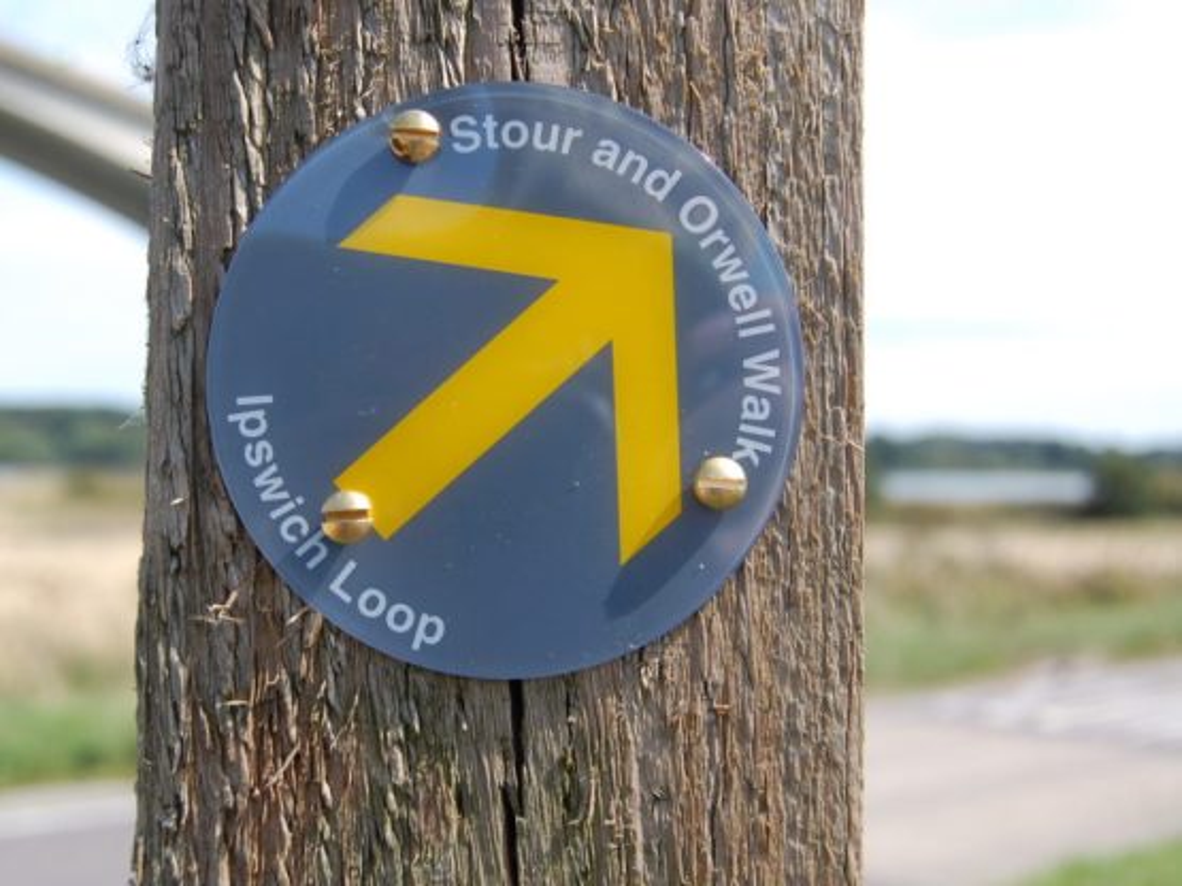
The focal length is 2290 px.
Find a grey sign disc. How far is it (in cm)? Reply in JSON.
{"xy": [505, 382], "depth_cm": 34.7}
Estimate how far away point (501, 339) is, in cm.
34.7
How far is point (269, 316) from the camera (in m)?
0.347
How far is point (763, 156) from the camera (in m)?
0.358
